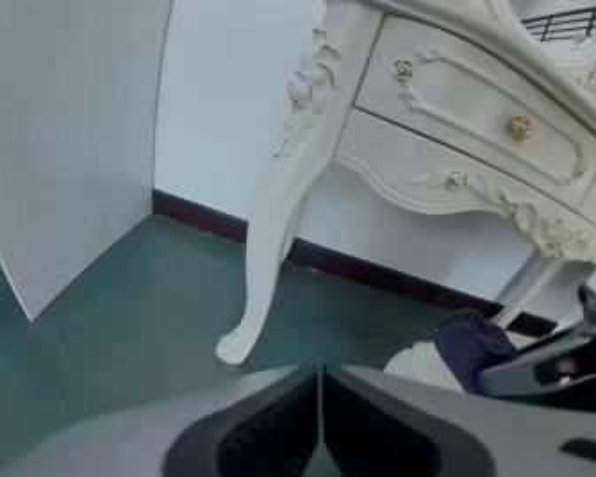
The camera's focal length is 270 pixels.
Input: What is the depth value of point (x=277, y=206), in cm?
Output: Maybe 37.9 cm.
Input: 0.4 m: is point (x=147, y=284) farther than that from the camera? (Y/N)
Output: Y
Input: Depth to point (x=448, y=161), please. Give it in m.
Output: Depth: 0.304 m.
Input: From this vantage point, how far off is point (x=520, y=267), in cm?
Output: About 86.6 cm.
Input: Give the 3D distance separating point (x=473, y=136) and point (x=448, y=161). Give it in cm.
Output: Roughly 4.5 cm.
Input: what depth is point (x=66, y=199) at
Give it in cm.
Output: 55.7 cm from the camera.
